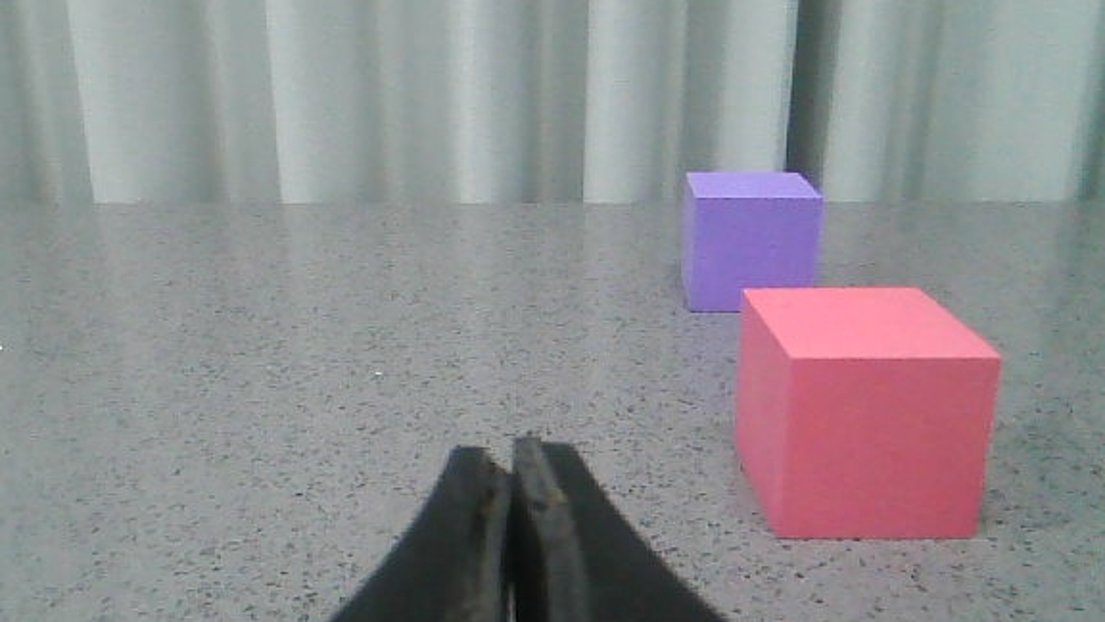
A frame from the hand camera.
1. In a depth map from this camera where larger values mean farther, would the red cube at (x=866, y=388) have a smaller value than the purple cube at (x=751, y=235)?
yes
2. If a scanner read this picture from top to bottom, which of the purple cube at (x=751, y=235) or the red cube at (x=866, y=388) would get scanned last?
the red cube
